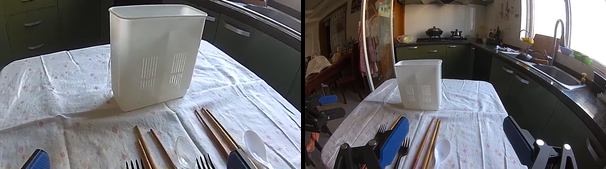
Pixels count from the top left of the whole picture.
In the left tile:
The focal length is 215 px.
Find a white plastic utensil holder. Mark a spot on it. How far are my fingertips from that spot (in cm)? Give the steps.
Where the fingertips would meet: pixel (137, 148), depth ~ 13.1 cm
White plastic utensil holder: pixel (156, 55), depth ~ 31.0 cm
Ahead = object depth - fingertip depth = 31.0 - 13.1 = 17.9 cm
Right of the fingertips ~ 2.8 cm
Down from the fingertips ~ -8.9 cm
Straight-line distance = sqrt(ahead**2 + right**2 + down**2) = sqrt(17.9**2 + 2.8**2 + (-8.9)**2) = 20.2 cm
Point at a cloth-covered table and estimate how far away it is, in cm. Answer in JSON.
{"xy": [70, 87], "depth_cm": 40.0}
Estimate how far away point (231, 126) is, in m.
0.34
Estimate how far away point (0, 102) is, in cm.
34.4
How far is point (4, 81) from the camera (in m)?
0.40
